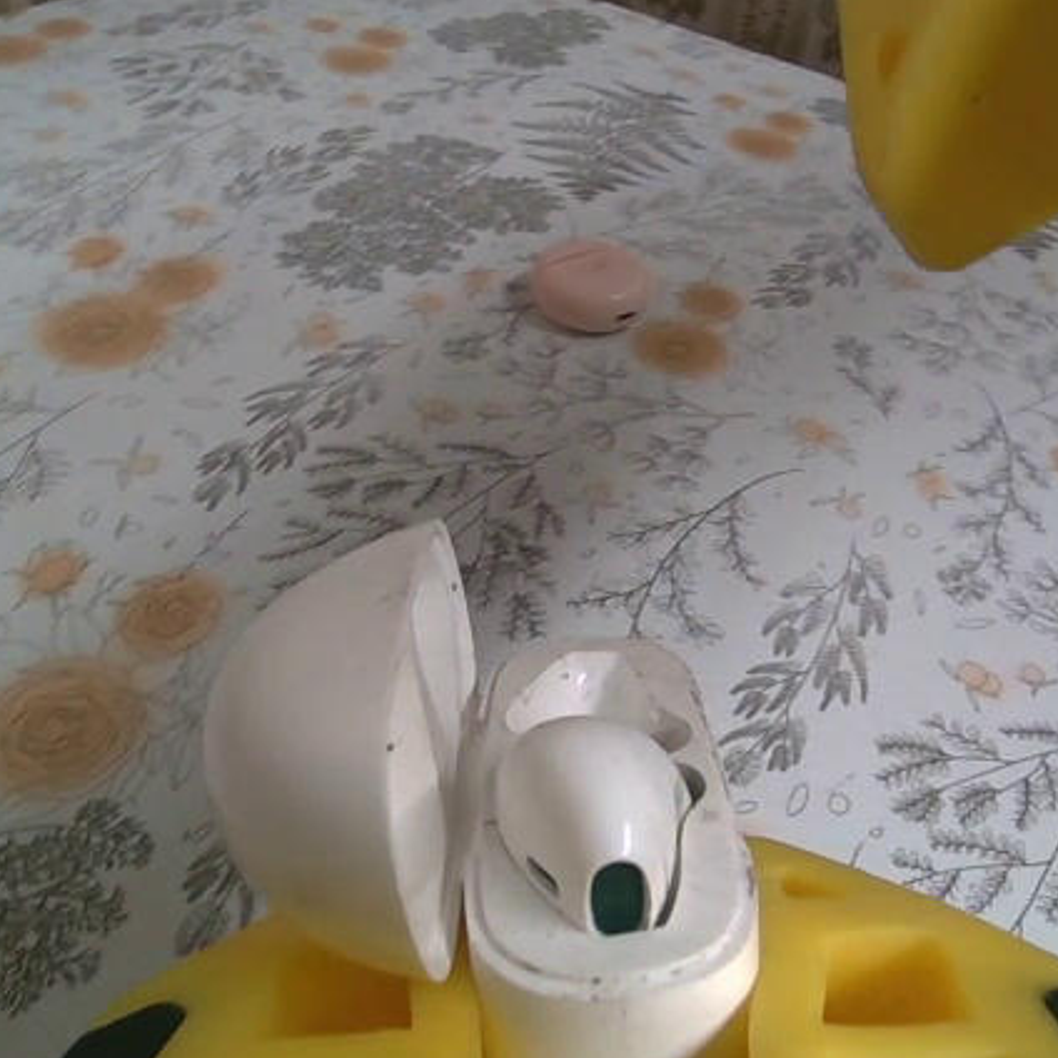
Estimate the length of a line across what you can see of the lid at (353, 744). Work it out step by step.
True size ≈ 1.9 cm
Edge pixels: (204, 734), (458, 752)
Size in pixels = √((458 - 204)² + (752 - 734)²) = 255 px
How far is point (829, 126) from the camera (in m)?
0.581
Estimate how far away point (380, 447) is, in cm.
33.4
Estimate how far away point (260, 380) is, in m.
0.350
